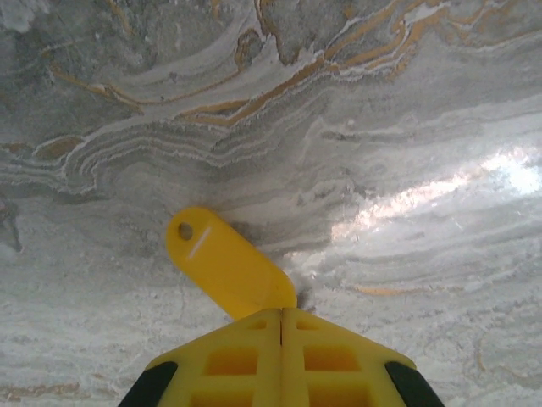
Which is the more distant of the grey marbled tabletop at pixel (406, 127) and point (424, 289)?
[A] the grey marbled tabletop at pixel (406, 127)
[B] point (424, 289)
[B] point (424, 289)
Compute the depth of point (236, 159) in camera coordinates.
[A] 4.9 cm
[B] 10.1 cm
[B] 10.1 cm
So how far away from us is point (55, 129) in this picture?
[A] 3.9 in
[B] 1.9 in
[A] 3.9 in
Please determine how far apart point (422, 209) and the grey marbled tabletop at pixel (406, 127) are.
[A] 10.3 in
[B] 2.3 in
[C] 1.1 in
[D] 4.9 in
[C] 1.1 in
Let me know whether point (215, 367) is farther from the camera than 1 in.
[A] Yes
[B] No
[A] Yes
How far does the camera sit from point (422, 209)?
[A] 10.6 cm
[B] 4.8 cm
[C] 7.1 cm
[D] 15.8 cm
[A] 10.6 cm
